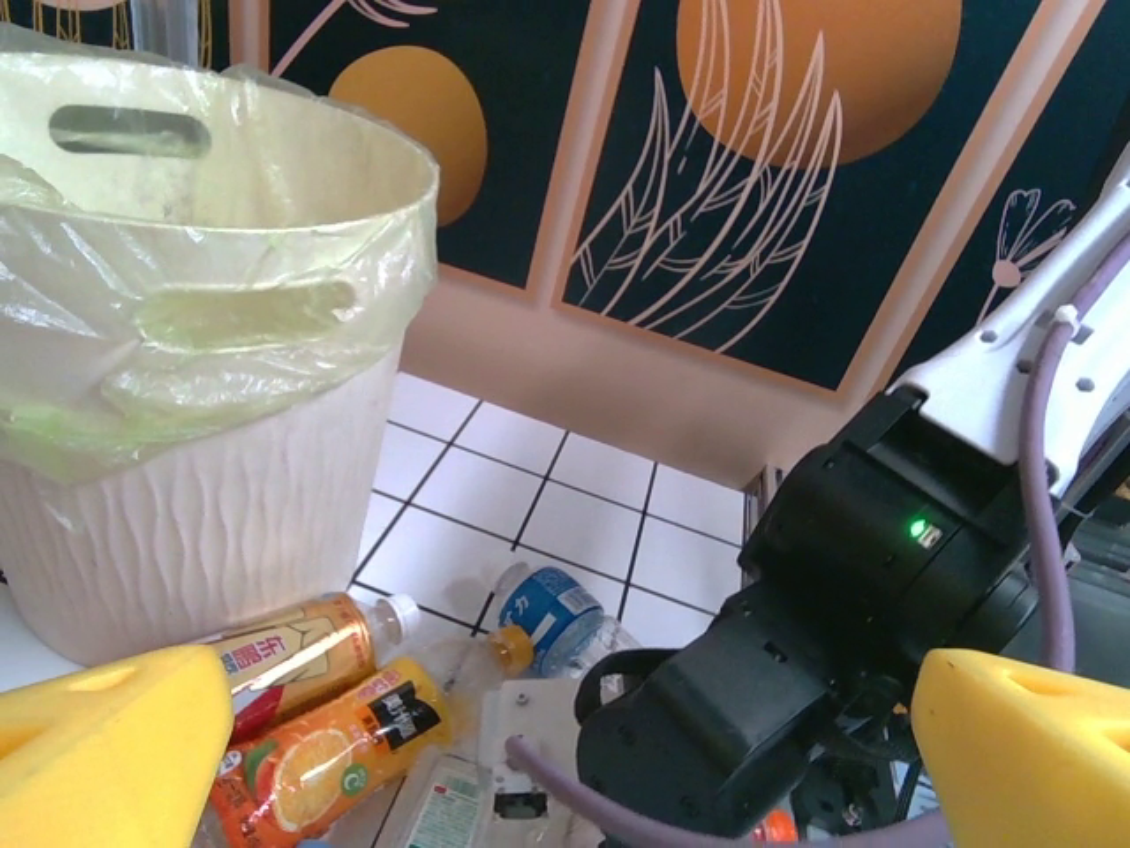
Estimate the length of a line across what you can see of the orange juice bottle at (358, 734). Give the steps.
Physical span ≈ 5.0 cm
Edges: (339, 698), (384, 782)
Apparent span = √((384 − 339)² + (782 − 698)²) = 95 px
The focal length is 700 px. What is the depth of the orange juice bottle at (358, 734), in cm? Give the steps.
Depth = focal length × physical span / apparent span = 700 × 5.0 / 95 = 36.8 cm
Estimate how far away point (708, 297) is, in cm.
72.1
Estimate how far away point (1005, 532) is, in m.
0.213
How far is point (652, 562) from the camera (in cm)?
61.8
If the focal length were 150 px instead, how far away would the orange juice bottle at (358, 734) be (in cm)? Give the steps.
Depth = focal length × physical span / apparent span = 150 × 5.0 / 95 = 7.9 cm
